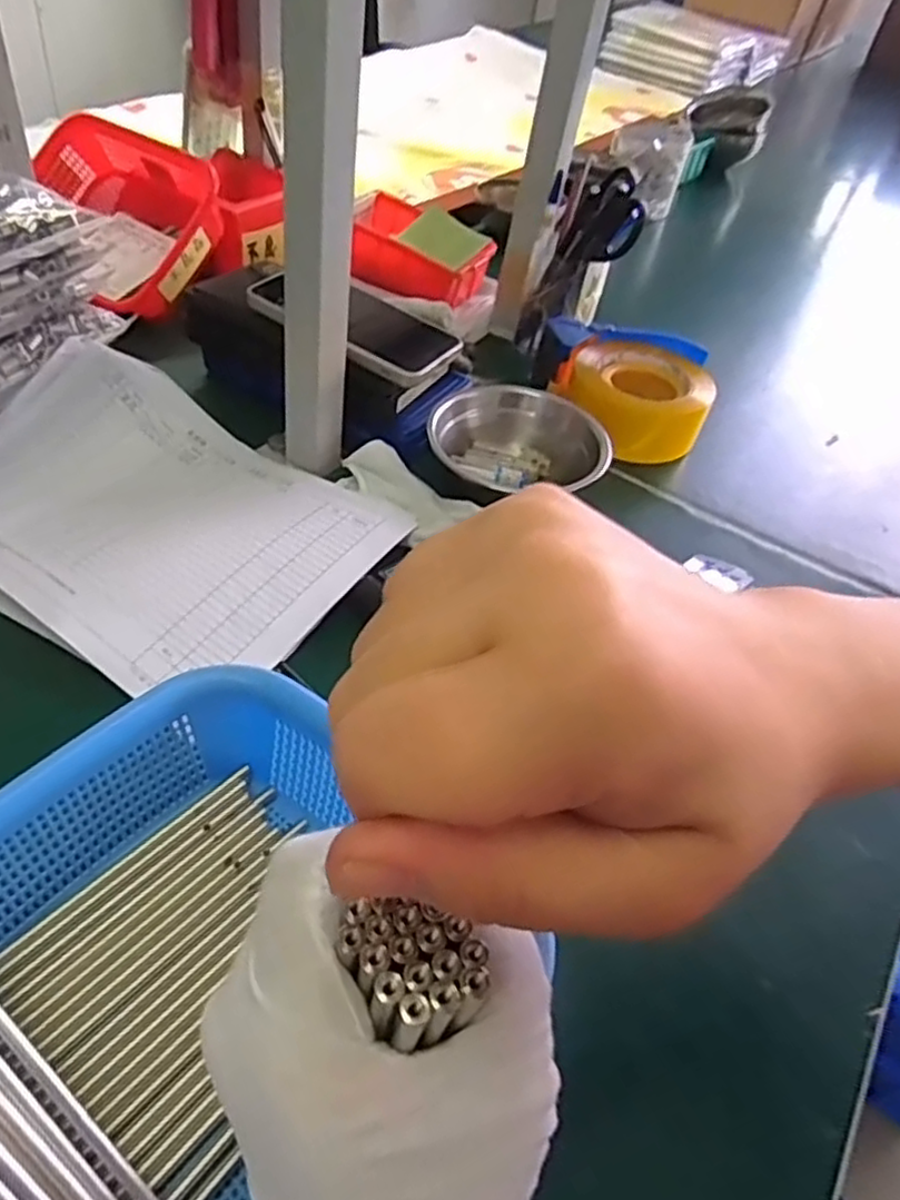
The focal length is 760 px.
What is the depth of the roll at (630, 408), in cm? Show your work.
Edges: (559, 367), (700, 432)
Actual size ≈ 13.2 cm
Apparent size = √((700 - 559)² + (432 - 367)²) = 155 px
Distance = focal length × actual size / apparent size = 760 × 13.2 / 155 = 64.7 cm
